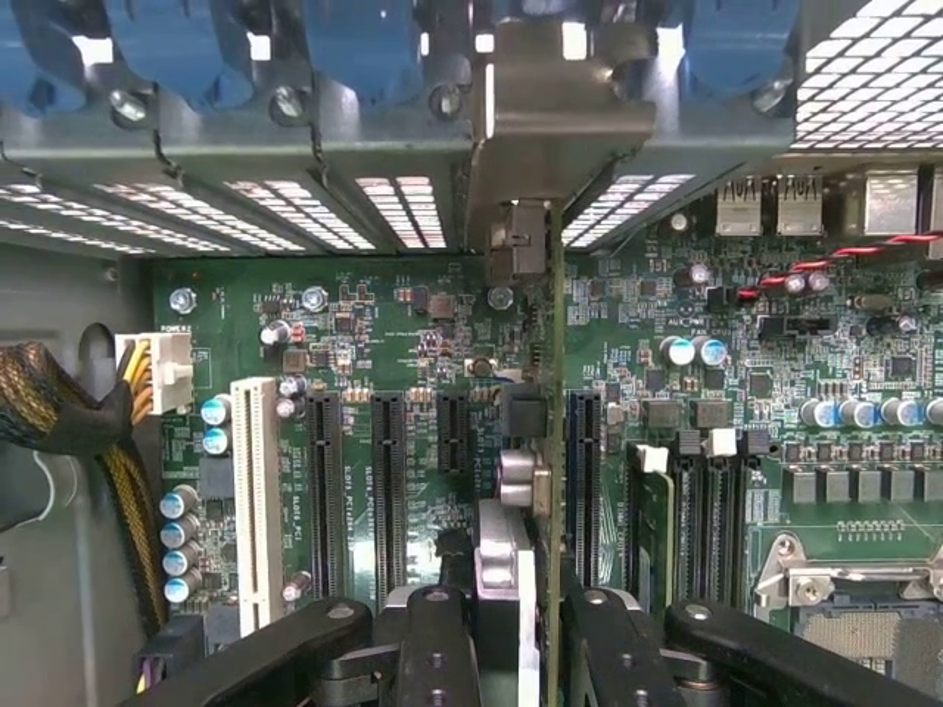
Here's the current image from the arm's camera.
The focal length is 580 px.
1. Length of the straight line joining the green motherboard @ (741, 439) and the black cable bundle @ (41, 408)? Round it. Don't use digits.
Eighteen centimetres
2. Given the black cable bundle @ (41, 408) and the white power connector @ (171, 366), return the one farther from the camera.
The white power connector
